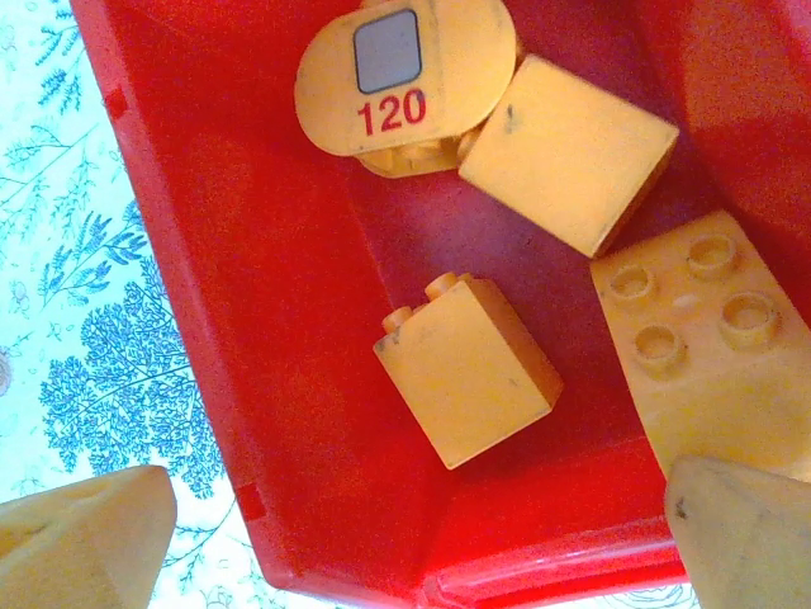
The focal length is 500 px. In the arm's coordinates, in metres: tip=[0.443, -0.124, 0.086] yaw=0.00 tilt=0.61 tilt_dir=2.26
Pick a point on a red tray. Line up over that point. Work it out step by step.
Red tray: pixel (288, 248)
Going straight down, the gripper lands at: (471, 442)
Offset right in the image ≈ -0.044 m
Offset up in the image ≈ 0.050 m
Image right, in the arm's axes = (cos(yaw), sin(yaw)) = (cos(0.00), sin(0.00)) = (1.000, 0.000)
Image up, in the arm's axes = (-sin(yaw), cos(yaw)) = (0.000, 1.000)
Move = offset right × image right + offset up × image up = -0.044 × (1.000, 0.000) + 0.050 × (0.000, 1.000) = (-0.044, 0.050) m
New position = tip + move = (0.443, -0.124) + (-0.044, 0.050) = (0.399, -0.074) m
Distance to move = √((-0.044)² + 0.050²) = 0.067 m
Lined up before moving (within 0.02 m)? 0.067 ≥ 0.02, so no
